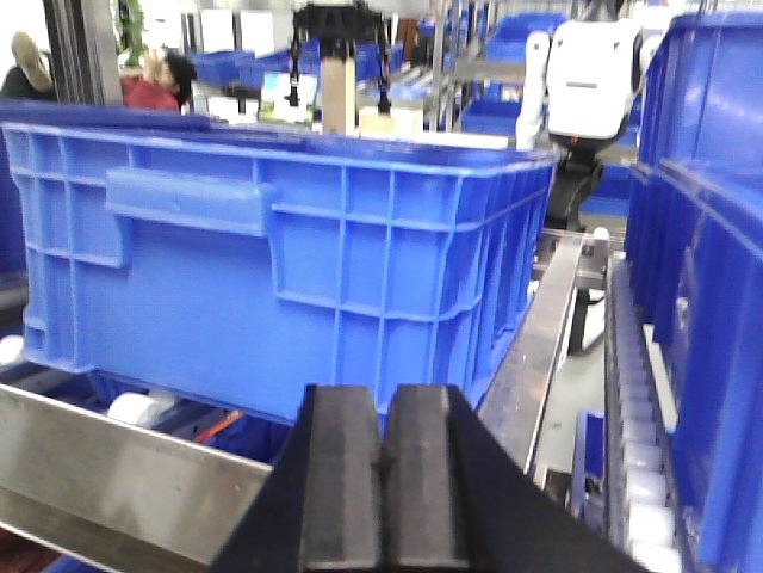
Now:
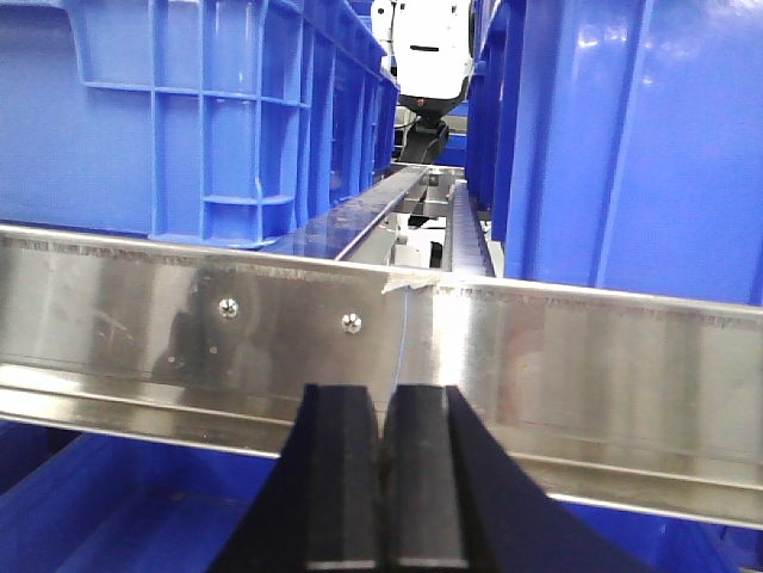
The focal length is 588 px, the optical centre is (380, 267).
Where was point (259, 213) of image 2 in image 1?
hidden
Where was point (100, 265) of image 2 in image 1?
hidden
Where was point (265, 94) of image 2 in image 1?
[442, 312]
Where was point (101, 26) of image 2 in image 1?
[296, 246]
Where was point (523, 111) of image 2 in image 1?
[733, 384]
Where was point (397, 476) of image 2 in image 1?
on the gripper
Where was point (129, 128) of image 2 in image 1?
[313, 334]
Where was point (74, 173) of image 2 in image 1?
[262, 365]
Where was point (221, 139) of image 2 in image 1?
[397, 354]
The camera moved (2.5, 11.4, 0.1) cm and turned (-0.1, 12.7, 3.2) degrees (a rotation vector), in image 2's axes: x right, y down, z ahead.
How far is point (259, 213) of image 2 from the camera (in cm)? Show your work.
Same point in image 1: hidden, so can't triangulate
Depth by eye ≈ 31.9 cm
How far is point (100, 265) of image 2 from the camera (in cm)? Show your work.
Same point in image 1: hidden, so can't triangulate
Depth by eye ≈ 26.8 cm
